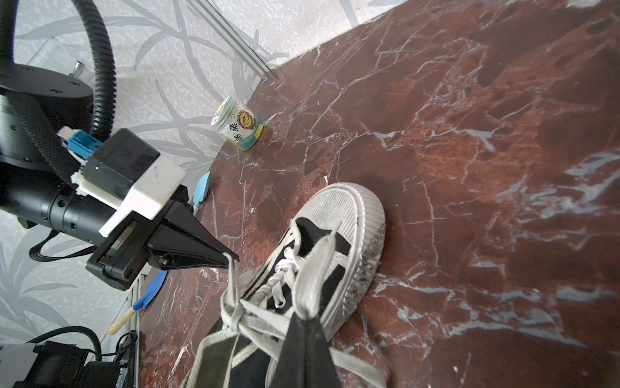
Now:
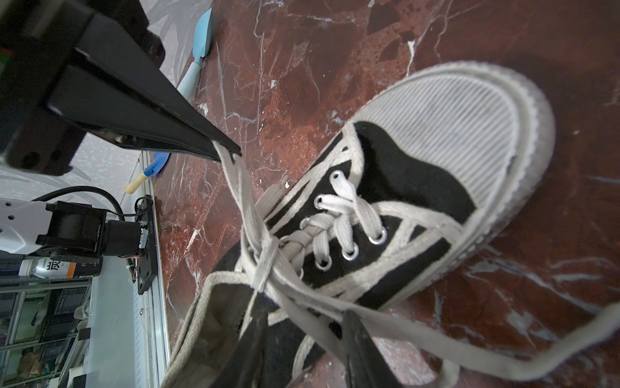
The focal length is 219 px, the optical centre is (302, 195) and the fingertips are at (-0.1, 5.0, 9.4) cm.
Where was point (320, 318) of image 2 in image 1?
[279, 342]
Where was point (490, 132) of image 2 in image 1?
[347, 209]
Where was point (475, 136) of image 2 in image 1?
[342, 212]
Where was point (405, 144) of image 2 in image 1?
[318, 223]
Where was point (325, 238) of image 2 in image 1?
[279, 285]
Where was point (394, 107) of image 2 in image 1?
[311, 207]
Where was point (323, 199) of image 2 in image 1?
[279, 264]
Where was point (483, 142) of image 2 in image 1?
[345, 214]
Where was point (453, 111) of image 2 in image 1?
[333, 203]
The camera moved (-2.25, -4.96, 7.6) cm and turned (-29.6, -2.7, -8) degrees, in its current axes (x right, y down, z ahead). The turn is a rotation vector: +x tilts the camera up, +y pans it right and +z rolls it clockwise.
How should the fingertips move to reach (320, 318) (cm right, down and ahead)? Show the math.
In image 1: (279, 342)
Lens distortion: small
Without the rotation = (279, 342) rotated by (29.6, 2.7, 8) degrees = (283, 208)
Parallax in y = 208 - 318 = -110 px
Pixels from centre = 208 - 195 = 13 px
Depth = (focal length * move down - pixels from centre * move ahead) / parallax = (219 * (-4.96) - 13 * 7.6) / (-110) = (-1086.24 - 98.8) / (-110) = -1185.04 / (-110) = 10.8 cm
Right of the camera: about 0.9 cm
Down from the camera: about 5.7 cm
From the fingertips = (right, down, depth) - fingertips = (0.9, 5.7, 10.8) - (-0.1, 5.0, 9.4) = (1.0, 0.7, 1.4) cm
Between the fingers? maybe
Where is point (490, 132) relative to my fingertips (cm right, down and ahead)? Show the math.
In image 1: (347, 209)
Lens distortion: small
Without the rotation = (347, 209) rotated by (29.6, 2.7, 8) degrees = (369, 96)
Parallax in x = 369 - 490 = -121 px
Pixels from centre = 369 - 302 = 67 px
Depth = (focal length * move right - pixels from centre * move ahead) / parallax = (219 * (-2.25) - 67 * 7.6) / (-121) = (-492.75 - 509.2) / (-121) = -1001.95 / (-121) = 8.3 cm
Right of the camera: about 7.1 cm
Down from the camera: about -2.2 cm
From the fingertips = (right, down, depth) - fingertips = (7.1, -2.2, 8.3) - (-0.1, 5.0, 9.4) = (7.2, -7.2, -1.1) cm
Between the fingers? no
